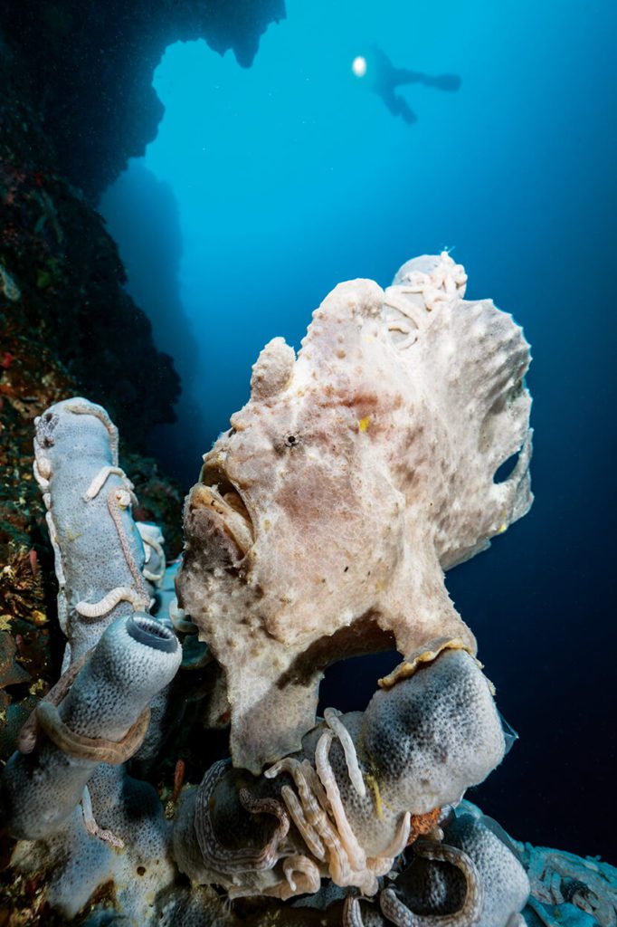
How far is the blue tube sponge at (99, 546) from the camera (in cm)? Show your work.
Edge pixels: (57, 402), (95, 643)
Physical size ≈ 19.4 cm
Size in pixels = √((95 − 57)² + (643 − 402)²) = 244 px
Focal length ≈ 420 px
Depth = focal length × physical size / size in pixels = 420 × 19.4 / 244 = 33.4 cm
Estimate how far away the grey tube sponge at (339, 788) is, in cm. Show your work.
Edge pixels: (184, 874), (502, 721)
Physical size ≈ 17.5 cm
Size in pixels = √((502 − 184)² + (874 − 721)²) = 353 px
Depth = focal length × physical size / size in pixels = 420 × 17.5 / 353 = 20.8 cm
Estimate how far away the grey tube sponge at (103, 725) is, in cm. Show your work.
Edge pixels: (177, 637), (8, 826)
Physical size ≈ 13.0 cm
Size in pixels = √((177 − 8)² + (826 − 637)²) = 254 px
Depth = focal length × physical size / size in pixels = 420 × 13.0 / 254 = 21.5 cm
